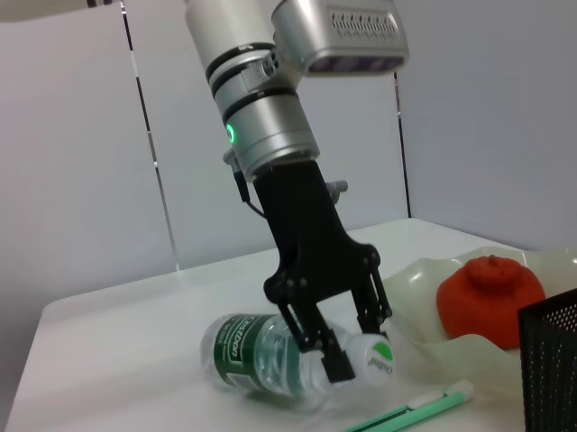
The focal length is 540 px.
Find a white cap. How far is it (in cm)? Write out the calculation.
Pixel: (370, 351)
Opposite edges: (363, 334), (381, 384)
Span in pixels = √((381 - 363)² + (384 - 334)²) = 53 px
Real span ≈ 3.1 cm
Depth = focal length · real span / span in pixels = 540 · 3.1 / 53 = 31.6 cm
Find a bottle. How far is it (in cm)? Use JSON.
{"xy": [249, 351], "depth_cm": 40.4}
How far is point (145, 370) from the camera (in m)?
0.528
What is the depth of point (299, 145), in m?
0.338
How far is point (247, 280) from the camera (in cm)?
74.7
